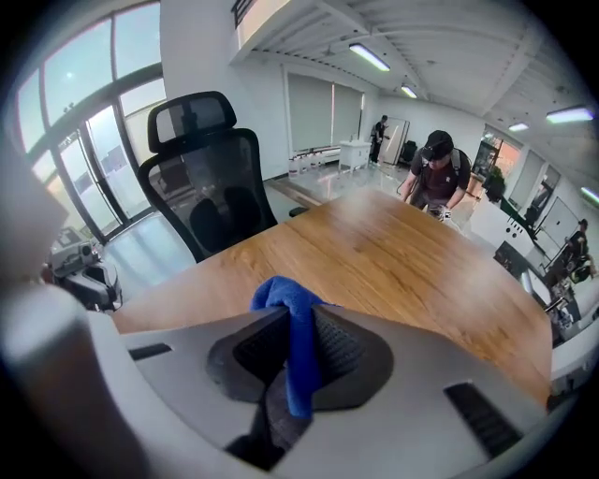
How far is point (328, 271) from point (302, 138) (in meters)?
4.070

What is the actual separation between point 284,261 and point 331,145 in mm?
4818

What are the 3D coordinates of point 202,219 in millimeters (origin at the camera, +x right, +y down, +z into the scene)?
(-422, -64, 535)

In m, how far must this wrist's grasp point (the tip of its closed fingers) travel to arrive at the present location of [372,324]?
0.062

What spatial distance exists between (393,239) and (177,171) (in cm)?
77.8

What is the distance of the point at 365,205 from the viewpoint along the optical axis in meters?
0.456

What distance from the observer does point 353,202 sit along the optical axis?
47.1cm

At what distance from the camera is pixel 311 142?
11.741 ft

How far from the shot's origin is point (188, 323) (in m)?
0.192

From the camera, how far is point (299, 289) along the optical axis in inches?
4.30

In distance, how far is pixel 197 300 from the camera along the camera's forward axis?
0.227 meters

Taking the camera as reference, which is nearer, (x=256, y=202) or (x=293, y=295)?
(x=293, y=295)

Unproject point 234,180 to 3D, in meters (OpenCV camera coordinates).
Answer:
(-0.302, -0.247, 0.587)

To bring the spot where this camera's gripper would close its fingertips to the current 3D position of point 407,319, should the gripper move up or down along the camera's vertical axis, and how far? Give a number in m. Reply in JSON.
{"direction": "down", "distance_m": 0.096}

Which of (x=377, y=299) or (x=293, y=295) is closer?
(x=293, y=295)

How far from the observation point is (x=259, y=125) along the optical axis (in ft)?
8.290

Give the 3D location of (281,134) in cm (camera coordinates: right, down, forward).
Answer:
(-46.0, -235.9, 290.9)

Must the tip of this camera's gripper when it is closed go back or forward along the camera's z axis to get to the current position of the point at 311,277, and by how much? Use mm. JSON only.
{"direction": "forward", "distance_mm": 161}

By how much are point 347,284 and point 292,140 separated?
391.1 centimetres

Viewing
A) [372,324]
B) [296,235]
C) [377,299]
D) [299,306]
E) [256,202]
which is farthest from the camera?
[256,202]

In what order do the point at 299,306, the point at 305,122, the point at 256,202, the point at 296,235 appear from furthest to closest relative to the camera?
1. the point at 305,122
2. the point at 256,202
3. the point at 296,235
4. the point at 299,306

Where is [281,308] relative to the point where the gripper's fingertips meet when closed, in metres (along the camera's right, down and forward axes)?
(-0.007, 0.002, -0.009)

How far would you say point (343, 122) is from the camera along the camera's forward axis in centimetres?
373.4

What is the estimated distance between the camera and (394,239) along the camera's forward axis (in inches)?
12.99

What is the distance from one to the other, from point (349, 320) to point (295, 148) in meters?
4.069

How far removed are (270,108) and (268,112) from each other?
0.371 ft

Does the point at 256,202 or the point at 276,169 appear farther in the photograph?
the point at 276,169
